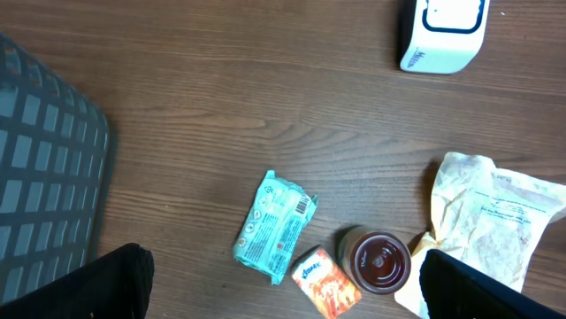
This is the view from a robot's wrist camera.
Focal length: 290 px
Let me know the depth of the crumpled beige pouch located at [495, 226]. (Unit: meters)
0.329 m
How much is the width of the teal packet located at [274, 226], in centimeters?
6.9 cm
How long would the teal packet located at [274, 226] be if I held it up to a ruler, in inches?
4.5 in
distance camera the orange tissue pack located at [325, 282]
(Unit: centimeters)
34.5 cm
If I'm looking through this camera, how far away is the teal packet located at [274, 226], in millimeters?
360 mm
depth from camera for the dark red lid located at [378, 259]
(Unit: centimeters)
29.6 cm
